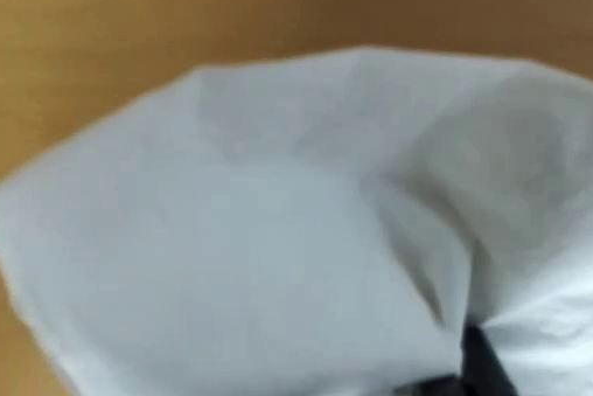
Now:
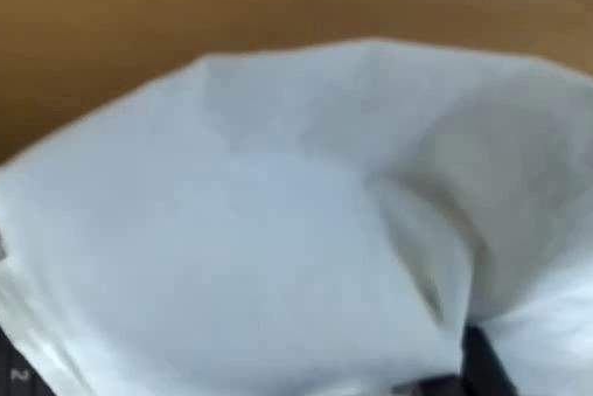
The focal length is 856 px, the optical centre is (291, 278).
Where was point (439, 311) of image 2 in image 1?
moved
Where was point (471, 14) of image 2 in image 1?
out of view
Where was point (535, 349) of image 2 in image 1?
moved
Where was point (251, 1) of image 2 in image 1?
out of view
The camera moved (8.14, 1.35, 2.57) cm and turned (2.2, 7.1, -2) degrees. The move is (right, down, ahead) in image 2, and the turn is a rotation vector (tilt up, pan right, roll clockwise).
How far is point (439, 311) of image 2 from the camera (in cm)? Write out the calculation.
Same point in image 1: it moved, so can't triangulate
Estimated depth ~ 15.5 cm
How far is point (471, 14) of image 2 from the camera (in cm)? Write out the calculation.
Same point in image 1: out of view, so can't triangulate
Estimated depth ~ 17.3 cm
